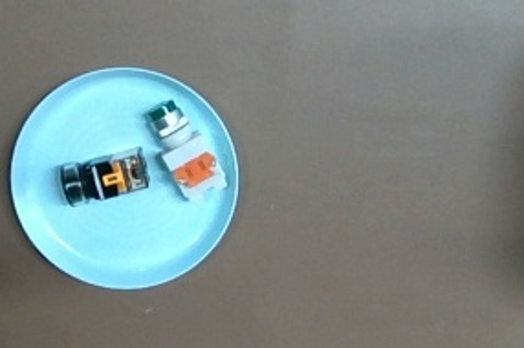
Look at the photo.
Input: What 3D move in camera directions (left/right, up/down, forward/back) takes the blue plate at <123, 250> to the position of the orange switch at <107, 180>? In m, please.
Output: Left by 0.010 m, up by 0.059 m and back by 0.041 m
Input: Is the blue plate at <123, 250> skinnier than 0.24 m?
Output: Yes
